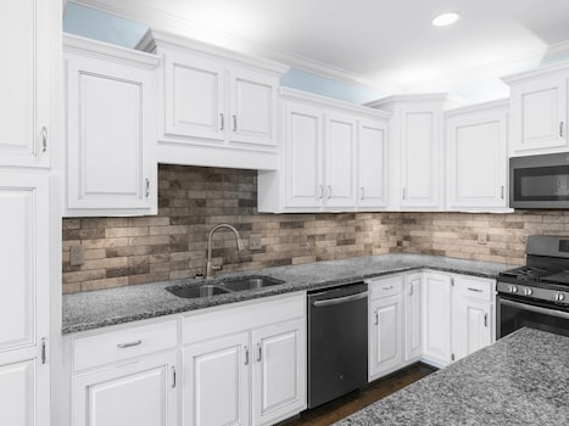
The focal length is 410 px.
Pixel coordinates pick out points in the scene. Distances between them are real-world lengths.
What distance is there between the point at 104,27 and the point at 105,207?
4.06 ft

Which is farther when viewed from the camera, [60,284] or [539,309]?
[539,309]

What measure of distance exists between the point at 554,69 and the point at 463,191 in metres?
1.10

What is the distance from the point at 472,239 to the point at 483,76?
149cm

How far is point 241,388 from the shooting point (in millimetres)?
2400

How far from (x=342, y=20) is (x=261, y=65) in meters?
0.66

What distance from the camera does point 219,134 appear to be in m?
2.58

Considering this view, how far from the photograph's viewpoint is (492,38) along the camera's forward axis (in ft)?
10.4

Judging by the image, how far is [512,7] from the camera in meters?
2.70

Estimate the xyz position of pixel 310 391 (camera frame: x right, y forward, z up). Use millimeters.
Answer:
(164, 2741, -1176)

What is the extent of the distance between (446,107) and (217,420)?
10.3 ft

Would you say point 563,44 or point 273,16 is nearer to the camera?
point 273,16

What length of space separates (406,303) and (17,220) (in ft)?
9.57

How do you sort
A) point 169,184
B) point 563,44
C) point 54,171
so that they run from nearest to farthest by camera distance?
point 54,171 < point 169,184 < point 563,44

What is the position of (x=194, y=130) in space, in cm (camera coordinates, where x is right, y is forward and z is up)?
(-55, 245, 50)

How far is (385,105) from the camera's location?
3.89 metres

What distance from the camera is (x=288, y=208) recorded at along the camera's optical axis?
3.08m

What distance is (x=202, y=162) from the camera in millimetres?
2522

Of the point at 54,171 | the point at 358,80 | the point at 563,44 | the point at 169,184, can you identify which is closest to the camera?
the point at 54,171

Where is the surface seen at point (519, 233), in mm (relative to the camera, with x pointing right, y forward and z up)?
(1961, 3540, -166)

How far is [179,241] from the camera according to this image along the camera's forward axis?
2783 mm

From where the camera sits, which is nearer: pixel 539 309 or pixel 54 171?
pixel 54 171

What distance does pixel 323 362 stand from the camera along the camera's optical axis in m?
2.81
